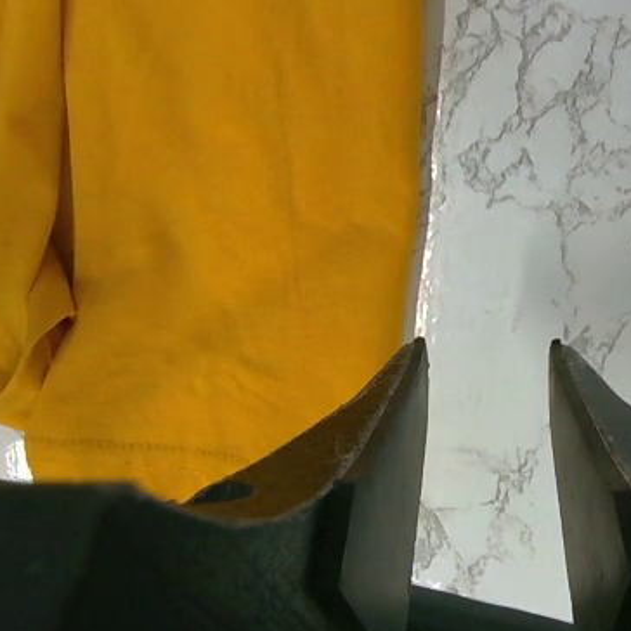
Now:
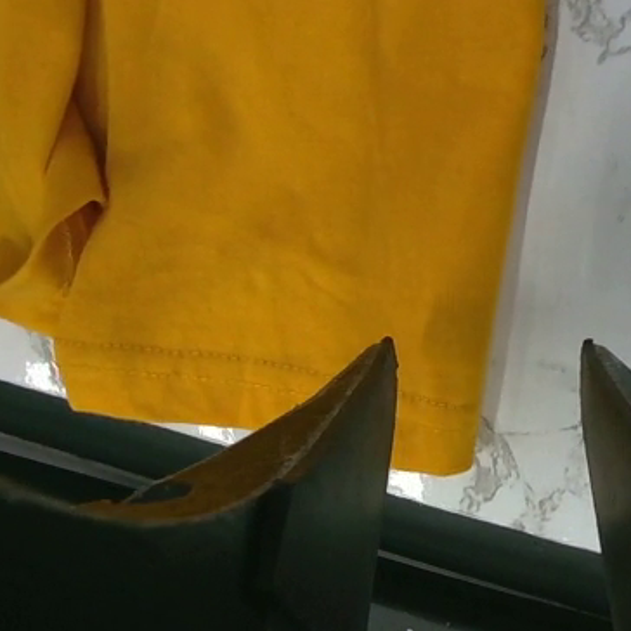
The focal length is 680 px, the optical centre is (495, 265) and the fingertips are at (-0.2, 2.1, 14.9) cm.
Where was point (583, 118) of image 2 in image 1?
[478, 250]
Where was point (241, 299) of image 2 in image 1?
[184, 399]
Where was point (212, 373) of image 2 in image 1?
[158, 462]
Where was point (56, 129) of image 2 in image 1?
[38, 263]
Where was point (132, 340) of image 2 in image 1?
[91, 436]
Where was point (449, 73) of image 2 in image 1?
[347, 218]
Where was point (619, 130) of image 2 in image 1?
[508, 259]
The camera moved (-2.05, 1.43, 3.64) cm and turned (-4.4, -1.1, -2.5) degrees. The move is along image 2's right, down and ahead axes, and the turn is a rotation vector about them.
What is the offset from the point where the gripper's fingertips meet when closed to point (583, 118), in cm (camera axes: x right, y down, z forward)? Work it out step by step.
In image 1: (478, 250)
Lens distortion: small
With the camera's turn undone = (478, 250) rotated by (4.4, 1.1, 2.5) degrees = (493, 197)
Parallax in x = 493 - 583 = -90 px
Pixels from centre = 493 - 495 = -2 px
Depth = (focal length * move right - pixels from centre * move ahead) / parallax = (680 * (-2.05) - (-2) * 3.64) / (-90) = (-1394 - (-7.28)) / (-90) = -1386.72 / (-90) = 15.4 cm
Right of the camera = (x - centre x) * depth / focal length = (583 - 495) * 15.4 / 680 = 2.0 cm
Down from the camera = (y - centre y) * depth / focal length = (118 - 265) * 15.4 / 680 = -3.3 cm
From the fingertips = (right, down, depth) - fingertips = (2.0, -3.3, 15.4) - (-0.2, 2.1, 14.9) = (2.2, -5.4, 0.5) cm
Between the fingers? no
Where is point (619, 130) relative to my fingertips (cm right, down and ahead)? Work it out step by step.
In image 1: (508, 259)
Lens distortion: small
With the camera's turn undone = (508, 259) rotated by (4.4, 1.1, 2.5) degrees = (523, 207)
Parallax in x = 523 - 619 = -96 px
Pixels from centre = 523 - 495 = 28 px
Depth = (focal length * move right - pixels from centre * move ahead) / parallax = (680 * (-2.05) - 28 * 3.64) / (-96) = (-1394 - 101.92) / (-96) = -1495.92 / (-96) = 15.6 cm
Right of the camera = (x - centre x) * depth / focal length = (619 - 495) * 15.6 / 680 = 2.8 cm
Down from the camera = (y - centre y) * depth / focal length = (130 - 265) * 15.6 / 680 = -3.1 cm
From the fingertips = (right, down, depth) - fingertips = (2.8, -3.1, 15.6) - (-0.2, 2.1, 14.9) = (3.0, -5.2, 0.7) cm
Between the fingers? no
